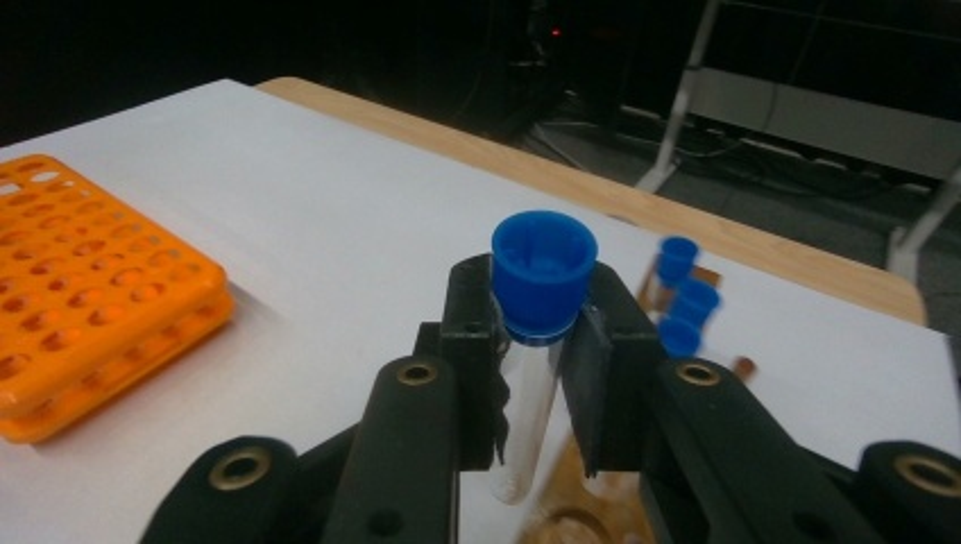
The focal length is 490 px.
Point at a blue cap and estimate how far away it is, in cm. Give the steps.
Position in the image: (545, 245)
Opposite edges: (545, 211), (545, 341)
Span in the image = 341 - 211 = 130 px
Physical span ~ 2.2 cm
Distance from the camera = focal length * physical span / span in the image = 490 * 2.2 / 130 = 8.3 cm
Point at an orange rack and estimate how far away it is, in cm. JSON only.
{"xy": [114, 298], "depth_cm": 27.5}
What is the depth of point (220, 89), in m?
0.631
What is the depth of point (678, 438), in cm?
6.2
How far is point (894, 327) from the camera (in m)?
0.354
